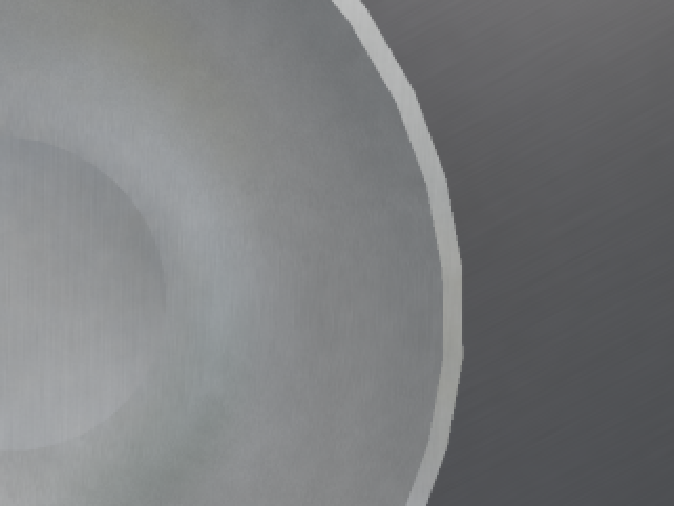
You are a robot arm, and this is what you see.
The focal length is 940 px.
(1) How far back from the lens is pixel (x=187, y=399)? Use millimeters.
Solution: 185 mm
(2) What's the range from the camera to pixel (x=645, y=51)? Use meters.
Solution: 0.200 m
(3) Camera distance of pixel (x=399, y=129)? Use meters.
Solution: 0.141 m
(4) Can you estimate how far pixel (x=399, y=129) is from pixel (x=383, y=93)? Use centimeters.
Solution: 0.6 cm
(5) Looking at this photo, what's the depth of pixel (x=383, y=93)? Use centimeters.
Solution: 14.1 cm
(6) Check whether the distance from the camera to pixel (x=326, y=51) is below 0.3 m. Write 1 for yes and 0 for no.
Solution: 1
